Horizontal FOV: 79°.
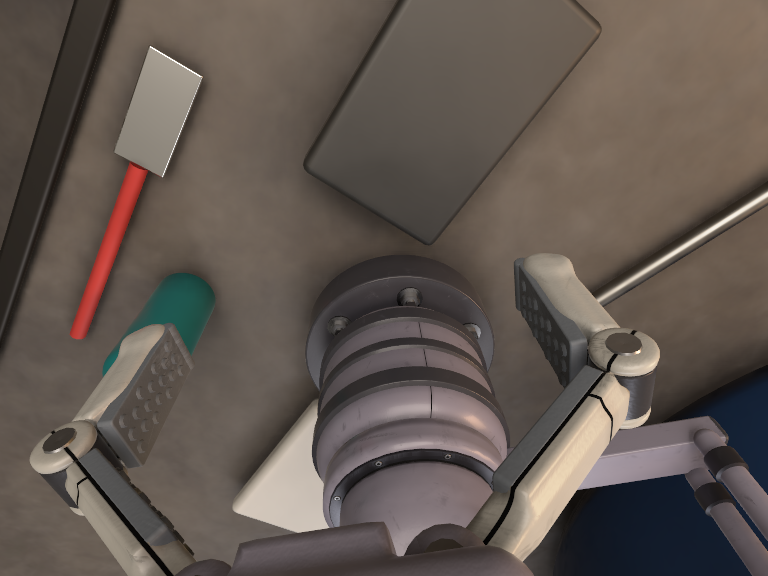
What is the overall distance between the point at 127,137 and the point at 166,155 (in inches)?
1.31

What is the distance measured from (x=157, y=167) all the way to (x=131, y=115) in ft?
0.150

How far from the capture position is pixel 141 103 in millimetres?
388

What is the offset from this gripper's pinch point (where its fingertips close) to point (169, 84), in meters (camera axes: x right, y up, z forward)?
(-0.166, 0.173, 0.253)

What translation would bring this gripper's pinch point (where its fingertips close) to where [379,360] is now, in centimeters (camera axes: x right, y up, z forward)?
(0.7, -5.3, 25.3)

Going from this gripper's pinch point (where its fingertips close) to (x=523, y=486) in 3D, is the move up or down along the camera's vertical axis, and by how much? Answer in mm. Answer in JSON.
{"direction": "down", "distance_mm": 22}

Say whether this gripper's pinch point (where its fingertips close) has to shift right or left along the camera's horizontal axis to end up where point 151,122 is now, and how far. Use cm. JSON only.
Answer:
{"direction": "left", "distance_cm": 18.8}

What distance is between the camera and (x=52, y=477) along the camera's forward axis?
0.090 meters

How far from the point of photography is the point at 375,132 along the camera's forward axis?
1.235ft

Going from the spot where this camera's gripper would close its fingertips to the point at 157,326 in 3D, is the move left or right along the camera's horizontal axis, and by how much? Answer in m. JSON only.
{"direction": "left", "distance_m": 0.050}

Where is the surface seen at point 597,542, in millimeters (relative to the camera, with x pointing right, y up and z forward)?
(284, -339, 620)

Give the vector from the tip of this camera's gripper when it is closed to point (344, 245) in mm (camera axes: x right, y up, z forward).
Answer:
(-30, 50, 349)

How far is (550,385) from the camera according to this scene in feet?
1.953

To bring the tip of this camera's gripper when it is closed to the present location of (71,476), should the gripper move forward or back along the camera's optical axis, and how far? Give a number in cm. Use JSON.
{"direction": "back", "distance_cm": 4.3}

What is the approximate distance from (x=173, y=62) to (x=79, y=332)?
30.7 cm

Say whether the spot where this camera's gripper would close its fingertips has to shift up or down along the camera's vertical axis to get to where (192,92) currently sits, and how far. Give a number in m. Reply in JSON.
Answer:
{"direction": "up", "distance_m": 0.169}

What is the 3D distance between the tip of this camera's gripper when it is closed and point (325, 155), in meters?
0.283

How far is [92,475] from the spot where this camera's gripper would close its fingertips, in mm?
67

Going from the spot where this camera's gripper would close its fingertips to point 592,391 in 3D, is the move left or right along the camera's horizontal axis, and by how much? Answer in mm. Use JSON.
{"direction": "right", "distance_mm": 46}

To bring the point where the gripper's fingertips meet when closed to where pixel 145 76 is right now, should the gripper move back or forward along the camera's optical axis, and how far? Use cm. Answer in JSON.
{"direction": "forward", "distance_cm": 24.9}
